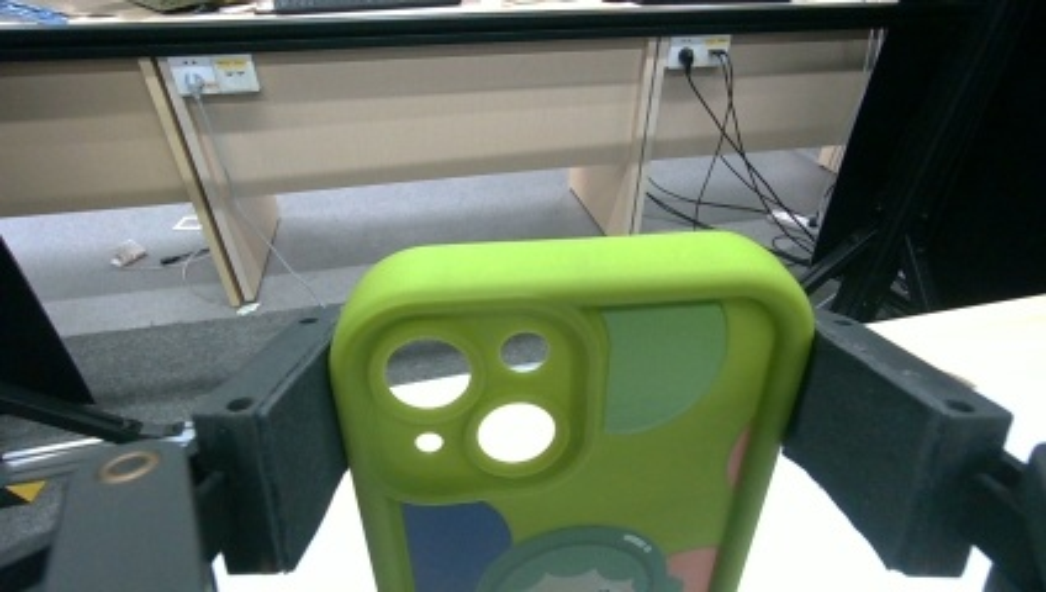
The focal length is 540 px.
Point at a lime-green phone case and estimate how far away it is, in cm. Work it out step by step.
Pixel: (571, 420)
Edges: (339, 411), (790, 411)
Apparent span = 790 − 339 = 451 px
Actual span ≈ 7.4 cm
Depth = focal length × actual span / apparent span = 540 × 7.4 / 451 = 8.9 cm
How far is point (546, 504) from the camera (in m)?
0.094
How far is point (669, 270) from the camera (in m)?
0.080
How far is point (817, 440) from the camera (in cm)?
8.6
